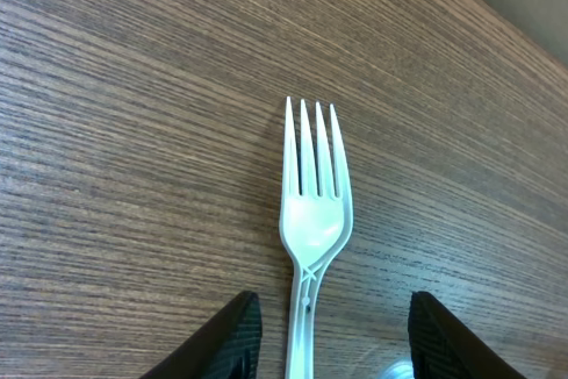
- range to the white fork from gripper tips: 0.04 m
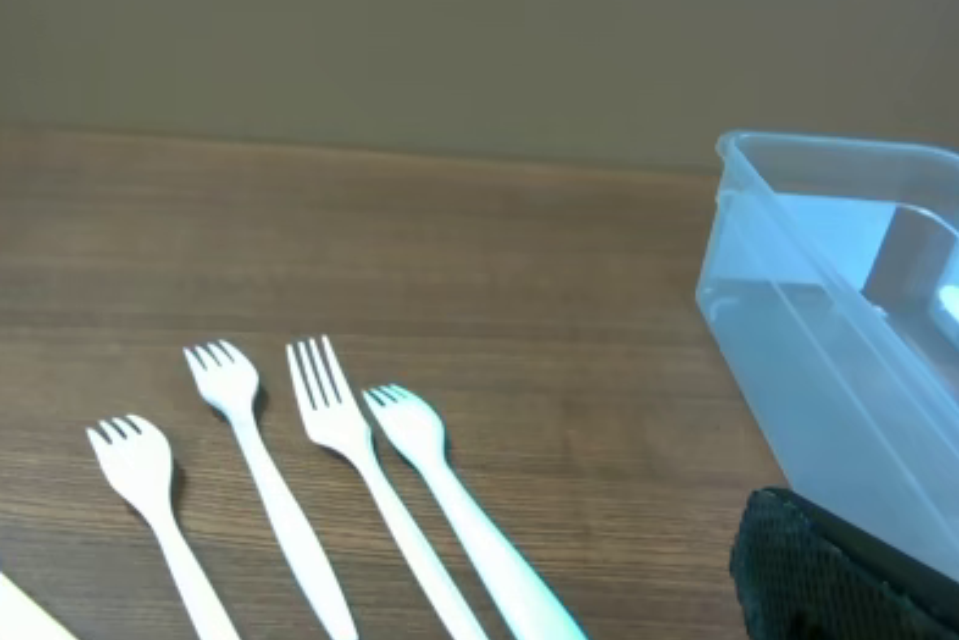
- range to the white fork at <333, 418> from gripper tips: 0.26 m
